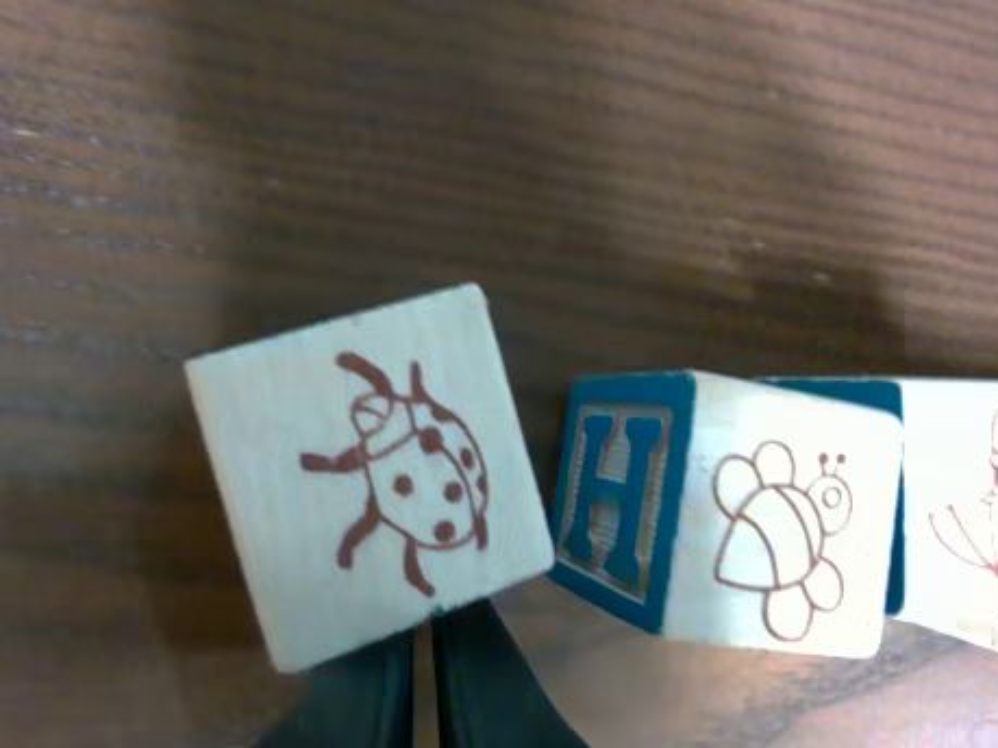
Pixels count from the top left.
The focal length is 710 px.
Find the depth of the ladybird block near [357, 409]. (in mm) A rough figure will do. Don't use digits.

Sixty-eight millimetres.

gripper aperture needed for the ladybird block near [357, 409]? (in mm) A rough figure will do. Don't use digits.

Thirty millimetres.

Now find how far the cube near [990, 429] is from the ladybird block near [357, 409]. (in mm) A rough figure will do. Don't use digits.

Eighty-two millimetres.

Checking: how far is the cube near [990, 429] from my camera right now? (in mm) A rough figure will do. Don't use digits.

Eighty-nine millimetres.

